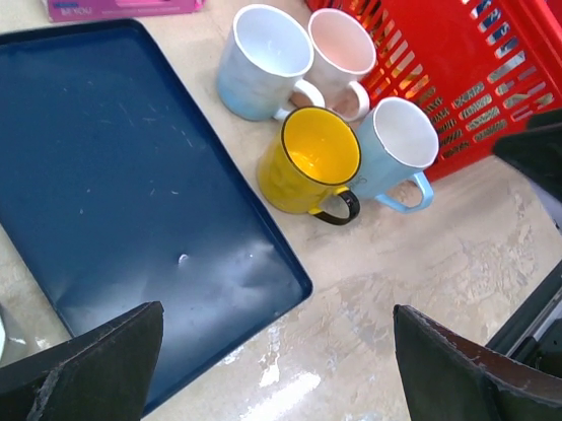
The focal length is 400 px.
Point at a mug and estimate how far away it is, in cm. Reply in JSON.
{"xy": [268, 55], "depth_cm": 44.0}
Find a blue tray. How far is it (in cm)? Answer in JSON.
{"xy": [120, 197], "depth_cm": 37.4}
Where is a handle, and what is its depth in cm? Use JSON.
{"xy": [419, 178], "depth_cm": 40.8}
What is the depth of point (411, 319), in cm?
12.6
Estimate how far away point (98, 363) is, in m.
0.099
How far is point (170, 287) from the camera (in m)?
0.368
